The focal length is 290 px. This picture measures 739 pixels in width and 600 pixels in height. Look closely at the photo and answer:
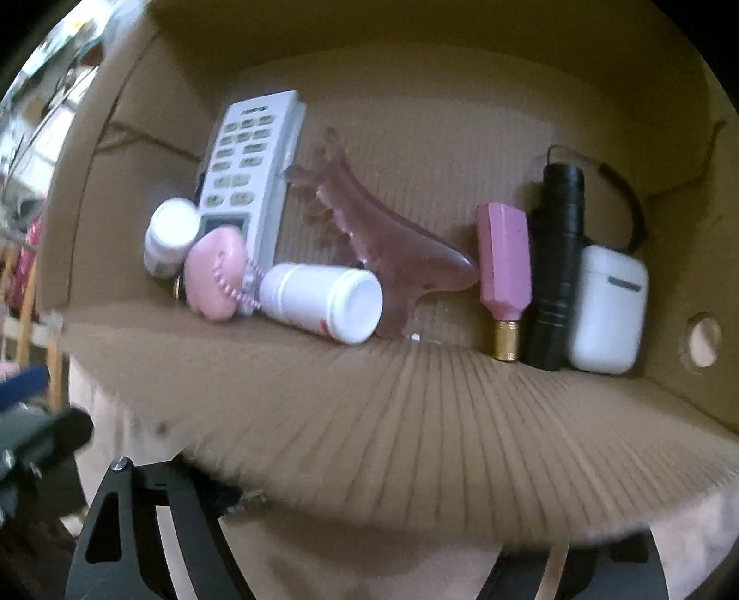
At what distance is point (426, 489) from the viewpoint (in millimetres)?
39

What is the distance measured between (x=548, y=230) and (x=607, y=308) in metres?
0.040

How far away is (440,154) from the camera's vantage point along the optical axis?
0.101m

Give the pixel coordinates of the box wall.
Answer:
[369, 415]

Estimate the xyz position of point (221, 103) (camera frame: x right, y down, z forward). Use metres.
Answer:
(-0.095, -0.141, 0.126)

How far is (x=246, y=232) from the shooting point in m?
0.106

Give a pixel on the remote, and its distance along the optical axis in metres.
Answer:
[254,161], 0.103 metres

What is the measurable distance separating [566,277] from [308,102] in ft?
0.481

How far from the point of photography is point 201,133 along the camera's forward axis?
0.124 m

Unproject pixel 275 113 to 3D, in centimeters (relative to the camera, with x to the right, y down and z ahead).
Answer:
(-4.2, -9.3, 9.9)

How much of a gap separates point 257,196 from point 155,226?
0.146 ft

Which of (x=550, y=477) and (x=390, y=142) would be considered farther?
(x=390, y=142)

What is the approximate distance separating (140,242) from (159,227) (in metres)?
0.043

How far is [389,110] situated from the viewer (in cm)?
10.4

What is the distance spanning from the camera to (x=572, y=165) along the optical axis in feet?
0.282

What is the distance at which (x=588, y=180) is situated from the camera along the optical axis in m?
0.087

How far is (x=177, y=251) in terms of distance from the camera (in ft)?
0.307

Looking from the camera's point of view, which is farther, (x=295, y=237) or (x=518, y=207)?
(x=295, y=237)
